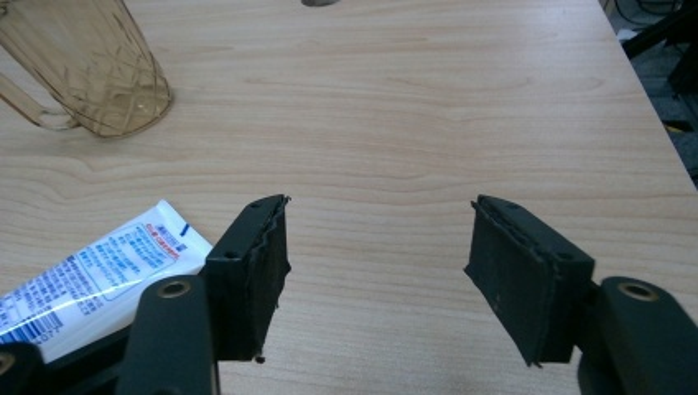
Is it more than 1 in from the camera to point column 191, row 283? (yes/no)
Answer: yes
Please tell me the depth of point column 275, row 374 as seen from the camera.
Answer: 5.6 in
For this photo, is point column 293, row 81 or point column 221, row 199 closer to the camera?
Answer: point column 221, row 199
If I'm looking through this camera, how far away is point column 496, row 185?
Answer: 7.4 in
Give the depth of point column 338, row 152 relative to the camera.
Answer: 8.7 in
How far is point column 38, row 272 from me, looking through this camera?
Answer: 7.6 in
